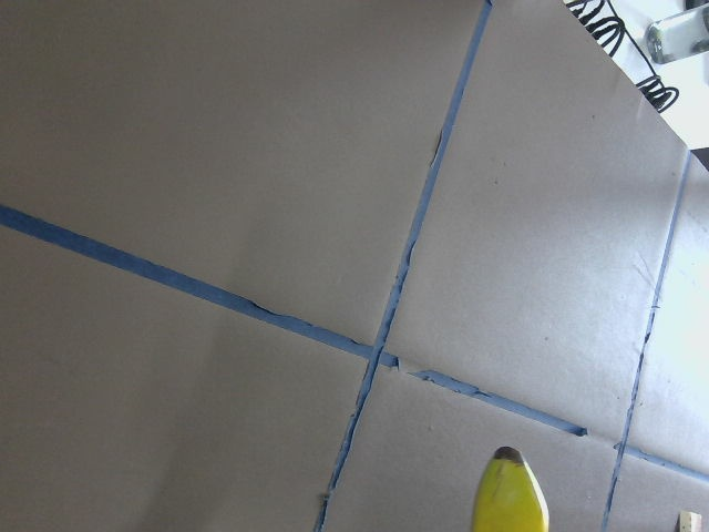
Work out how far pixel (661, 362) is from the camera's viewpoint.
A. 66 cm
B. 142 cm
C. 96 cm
A
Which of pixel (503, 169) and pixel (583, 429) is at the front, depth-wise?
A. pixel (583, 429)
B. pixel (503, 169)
B
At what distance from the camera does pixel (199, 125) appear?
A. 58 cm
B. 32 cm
B
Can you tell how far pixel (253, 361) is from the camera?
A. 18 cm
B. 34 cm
B
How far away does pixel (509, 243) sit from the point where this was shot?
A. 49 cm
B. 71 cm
A
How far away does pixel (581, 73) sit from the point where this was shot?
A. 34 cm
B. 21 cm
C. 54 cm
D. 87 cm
C
